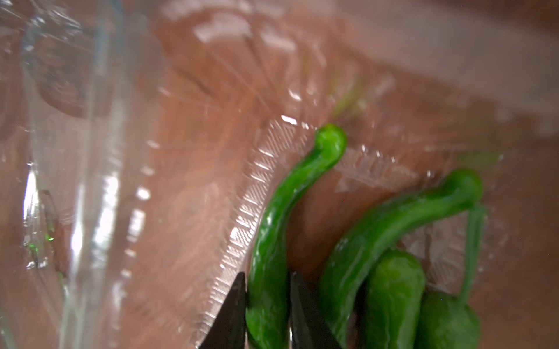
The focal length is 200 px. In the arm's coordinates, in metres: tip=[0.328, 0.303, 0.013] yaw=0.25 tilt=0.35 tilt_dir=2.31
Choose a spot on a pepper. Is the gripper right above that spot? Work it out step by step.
Pepper: pixel (268, 284)
Where the gripper would land: (274, 284)
Error right in the image ≈ 0.001 m
Error up in the image ≈ 0.010 m
Image right, in the arm's axes = (cos(yaw), sin(yaw)) = (cos(0.25), sin(0.25)) = (0.969, 0.247)
Image up, in the arm's axes = (-sin(yaw), cos(yaw)) = (-0.247, 0.969)
Move = error right × image right + error up × image up = 0.001 × (0.969, 0.247) + 0.010 × (-0.247, 0.969) = (-0.002, 0.010) m
New position = tip + move = (0.328, 0.303) + (-0.002, 0.010) = (0.326, 0.313) m
Distance to move = √((-0.002)² + 0.010²) = 0.010 m
Lined up (within 0.02 m)? 0.010 < 0.02, so yes
